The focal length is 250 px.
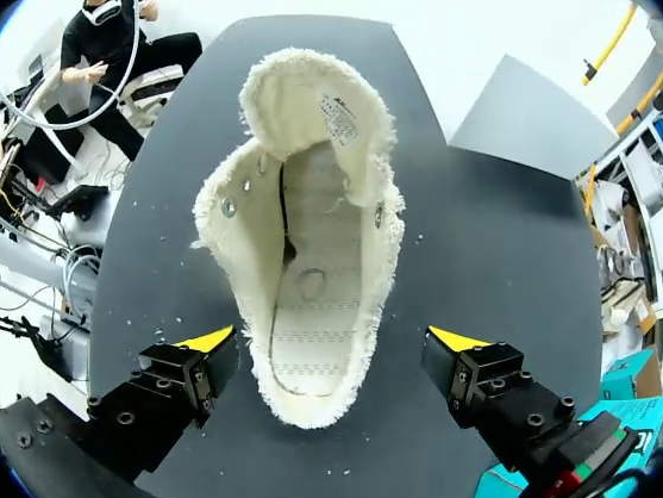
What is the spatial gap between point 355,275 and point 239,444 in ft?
0.562

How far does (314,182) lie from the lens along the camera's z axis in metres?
0.220

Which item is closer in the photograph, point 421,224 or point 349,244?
point 349,244

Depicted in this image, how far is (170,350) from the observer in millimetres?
72

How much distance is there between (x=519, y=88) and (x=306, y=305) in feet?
0.930

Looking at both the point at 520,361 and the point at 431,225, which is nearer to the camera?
the point at 520,361

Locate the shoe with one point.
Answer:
(316,236)

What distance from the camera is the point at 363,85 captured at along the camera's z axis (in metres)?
0.085

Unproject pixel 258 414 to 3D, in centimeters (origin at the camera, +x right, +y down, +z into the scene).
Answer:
(-5.6, 12.8, 15.9)

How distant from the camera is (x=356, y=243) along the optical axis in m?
0.202

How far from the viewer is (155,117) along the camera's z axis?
1125 millimetres

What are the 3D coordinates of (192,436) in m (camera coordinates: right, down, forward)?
(-0.117, 0.159, 0.143)

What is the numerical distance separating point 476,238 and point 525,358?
0.463ft

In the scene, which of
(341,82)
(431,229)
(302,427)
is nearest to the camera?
(341,82)

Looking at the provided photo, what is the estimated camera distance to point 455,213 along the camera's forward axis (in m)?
0.229

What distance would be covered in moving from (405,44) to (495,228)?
0.367m

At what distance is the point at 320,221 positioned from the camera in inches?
8.14

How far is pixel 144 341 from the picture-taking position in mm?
166
